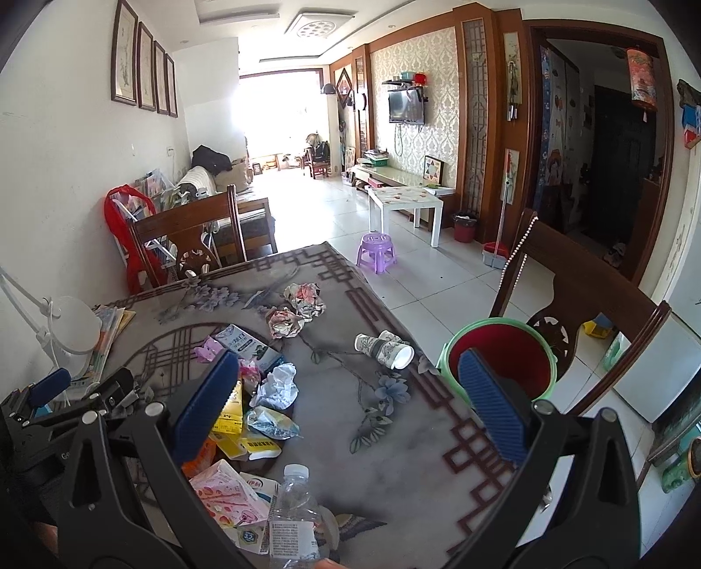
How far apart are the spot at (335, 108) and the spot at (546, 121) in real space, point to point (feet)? 13.1 feet
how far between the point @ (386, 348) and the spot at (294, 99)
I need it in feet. 17.9 feet
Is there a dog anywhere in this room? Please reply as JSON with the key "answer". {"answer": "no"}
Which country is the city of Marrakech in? Marrakech is in Morocco.
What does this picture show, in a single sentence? It shows a robot's view of a home dining table littered with wrappers and other rubbish, with a sunlit living room beyond.
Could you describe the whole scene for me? A dining table with a grey floral covering is strewn with crumpled wrappers, packaging and a clear plastic bottle, with dark gripper arms in the foreground. Wooden chairs stand around it, and a green-rimmed bucket with a red inside is on the right. Behind it, a bright tiled living room stretches toward a large window, with a wall-mounted TV and a small purple stool.
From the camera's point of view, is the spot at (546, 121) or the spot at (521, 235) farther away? the spot at (546, 121)
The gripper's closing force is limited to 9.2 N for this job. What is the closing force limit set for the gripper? 9.2 N
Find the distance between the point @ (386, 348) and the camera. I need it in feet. 1.4 feet
